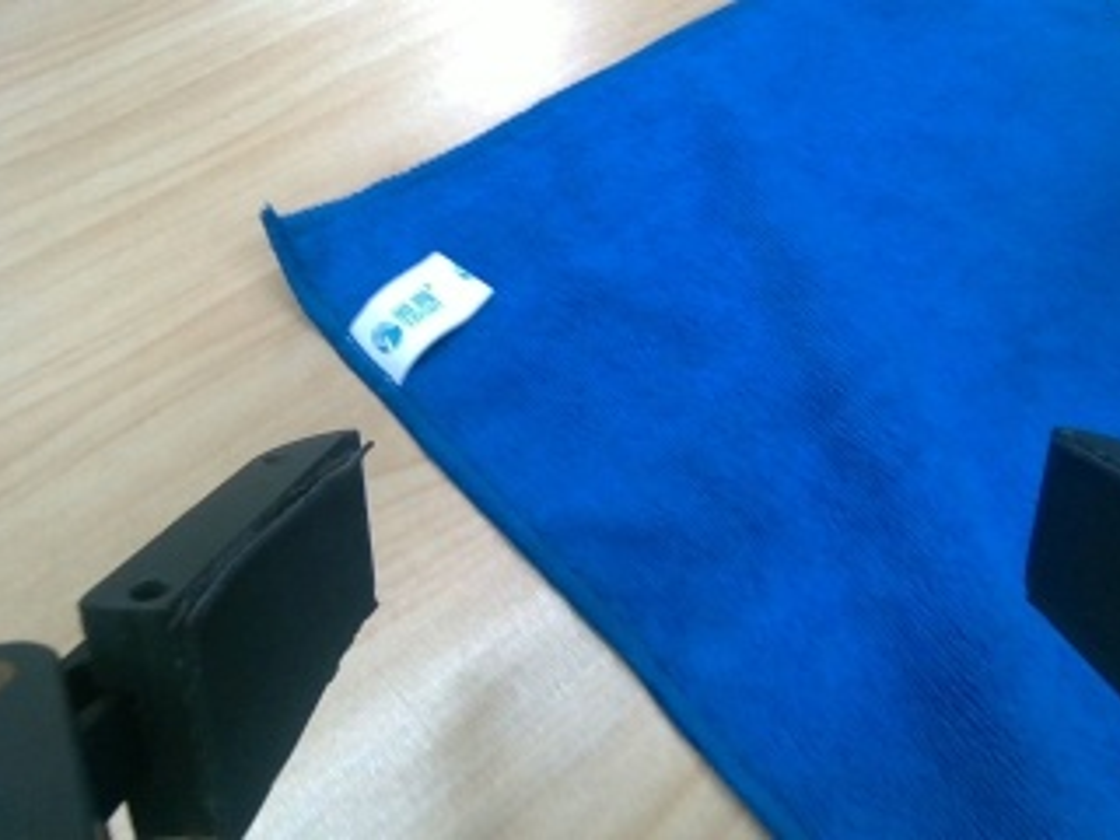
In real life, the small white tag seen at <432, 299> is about 33 millimetres long.
